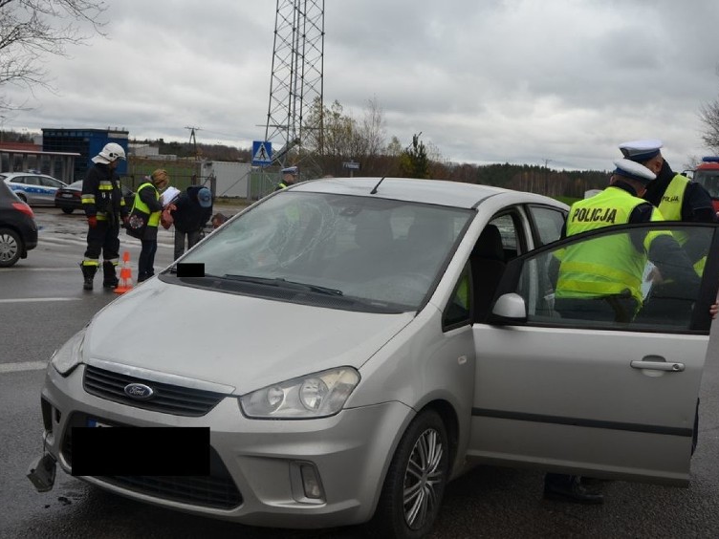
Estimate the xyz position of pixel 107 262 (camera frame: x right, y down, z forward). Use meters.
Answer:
(-3.50, -0.10, 12.46)

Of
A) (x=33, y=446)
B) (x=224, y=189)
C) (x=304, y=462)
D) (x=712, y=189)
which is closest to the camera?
(x=304, y=462)

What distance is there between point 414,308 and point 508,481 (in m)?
1.52

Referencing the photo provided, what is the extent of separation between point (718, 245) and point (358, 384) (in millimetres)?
1892

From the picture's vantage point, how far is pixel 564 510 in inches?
183

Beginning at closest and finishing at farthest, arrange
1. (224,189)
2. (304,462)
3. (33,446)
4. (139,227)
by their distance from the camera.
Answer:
(304,462), (33,446), (139,227), (224,189)

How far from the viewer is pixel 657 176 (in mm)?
6011

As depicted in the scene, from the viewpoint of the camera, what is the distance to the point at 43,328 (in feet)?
29.5

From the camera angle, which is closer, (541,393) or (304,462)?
(304,462)

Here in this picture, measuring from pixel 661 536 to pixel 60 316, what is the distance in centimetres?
724

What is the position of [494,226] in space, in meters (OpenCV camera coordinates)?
(0.73, -0.23, 4.88)

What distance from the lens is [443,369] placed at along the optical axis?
12.9 feet

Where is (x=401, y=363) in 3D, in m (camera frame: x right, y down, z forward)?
(0.17, 0.38, 3.68)

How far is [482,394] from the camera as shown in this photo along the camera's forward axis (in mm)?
4198

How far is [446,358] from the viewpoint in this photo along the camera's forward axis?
3.98 metres

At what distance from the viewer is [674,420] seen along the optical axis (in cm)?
404

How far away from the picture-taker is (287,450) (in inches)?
132

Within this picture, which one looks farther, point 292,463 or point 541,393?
point 541,393

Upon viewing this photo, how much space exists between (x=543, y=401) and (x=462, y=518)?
74cm

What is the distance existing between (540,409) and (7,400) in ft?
12.1

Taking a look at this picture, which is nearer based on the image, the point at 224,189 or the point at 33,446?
the point at 33,446

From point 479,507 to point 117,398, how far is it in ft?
6.53

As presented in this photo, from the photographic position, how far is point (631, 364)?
13.4ft
